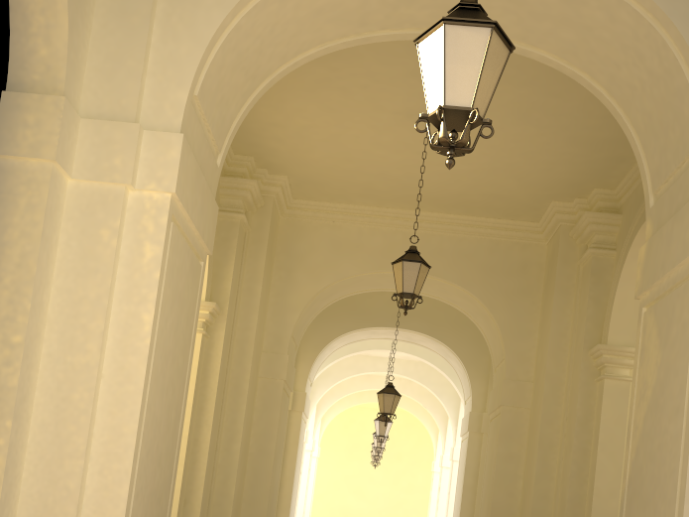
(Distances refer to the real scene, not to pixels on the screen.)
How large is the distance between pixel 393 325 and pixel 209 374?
7202 mm

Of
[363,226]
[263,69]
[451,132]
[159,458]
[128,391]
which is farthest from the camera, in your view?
[363,226]

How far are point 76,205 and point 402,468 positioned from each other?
116ft

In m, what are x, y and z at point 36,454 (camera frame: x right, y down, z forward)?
(-2.05, 1.28, 5.56)

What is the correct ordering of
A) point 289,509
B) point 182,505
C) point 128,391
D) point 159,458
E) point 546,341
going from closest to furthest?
1. point 128,391
2. point 159,458
3. point 182,505
4. point 546,341
5. point 289,509

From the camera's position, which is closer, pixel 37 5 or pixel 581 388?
pixel 37 5

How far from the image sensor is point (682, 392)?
5898 mm

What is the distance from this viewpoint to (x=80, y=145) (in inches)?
241

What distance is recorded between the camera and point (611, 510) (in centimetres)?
1156

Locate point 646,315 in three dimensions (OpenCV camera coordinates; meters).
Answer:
(2.38, 0.46, 7.02)

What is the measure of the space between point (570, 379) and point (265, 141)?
5.65 m

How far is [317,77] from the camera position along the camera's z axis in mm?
10921

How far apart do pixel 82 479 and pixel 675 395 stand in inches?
160

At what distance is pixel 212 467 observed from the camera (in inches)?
499

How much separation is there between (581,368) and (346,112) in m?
4.83

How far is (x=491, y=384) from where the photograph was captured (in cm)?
1858

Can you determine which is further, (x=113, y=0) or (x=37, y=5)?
(x=113, y=0)

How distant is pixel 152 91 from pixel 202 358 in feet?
22.1

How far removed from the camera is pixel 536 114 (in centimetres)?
1121

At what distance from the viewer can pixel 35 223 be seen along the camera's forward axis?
18.7 ft

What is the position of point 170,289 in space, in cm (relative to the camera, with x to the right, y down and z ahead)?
(-126, 22, 631)

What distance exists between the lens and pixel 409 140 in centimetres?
1230

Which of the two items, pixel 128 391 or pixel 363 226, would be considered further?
pixel 363 226
